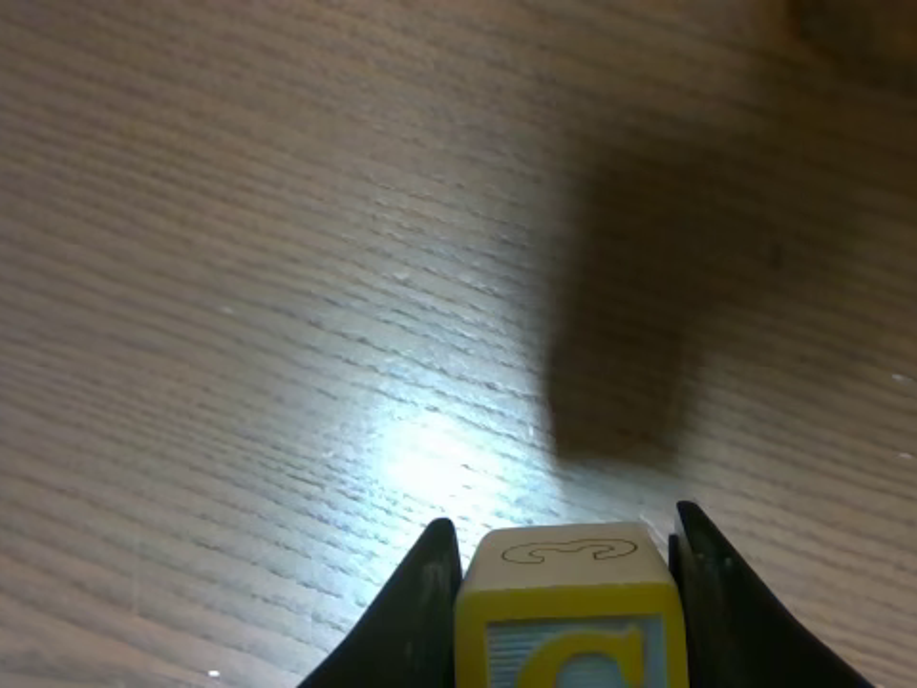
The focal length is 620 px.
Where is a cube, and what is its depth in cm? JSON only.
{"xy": [566, 604], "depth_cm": 7.6}
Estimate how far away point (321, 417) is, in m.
0.139
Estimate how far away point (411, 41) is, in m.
0.122
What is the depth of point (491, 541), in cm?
9.6
